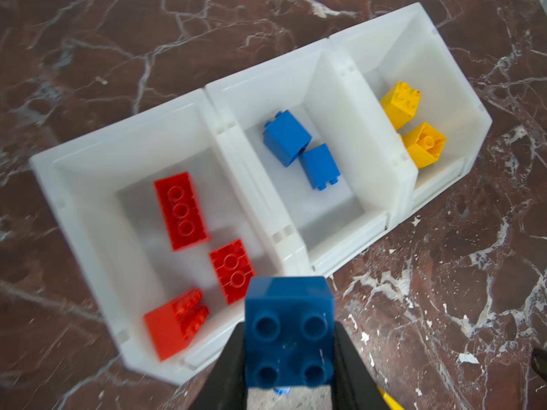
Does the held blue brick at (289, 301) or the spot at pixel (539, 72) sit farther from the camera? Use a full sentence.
Between the held blue brick at (289, 301) and the spot at pixel (539, 72), the greater distance from the camera belongs to the spot at pixel (539, 72).
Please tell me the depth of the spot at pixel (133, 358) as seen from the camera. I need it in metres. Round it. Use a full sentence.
Looking through the camera, the spot at pixel (133, 358) is about 0.15 metres away.
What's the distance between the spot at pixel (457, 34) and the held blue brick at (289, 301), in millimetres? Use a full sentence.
Between the spot at pixel (457, 34) and the held blue brick at (289, 301), the distance is 477 millimetres.
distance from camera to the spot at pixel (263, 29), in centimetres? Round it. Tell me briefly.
The spot at pixel (263, 29) sits 29 centimetres from the camera.
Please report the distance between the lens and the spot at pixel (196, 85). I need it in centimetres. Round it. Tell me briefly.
The spot at pixel (196, 85) sits 27 centimetres from the camera.
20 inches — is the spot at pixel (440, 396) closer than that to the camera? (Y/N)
Y.
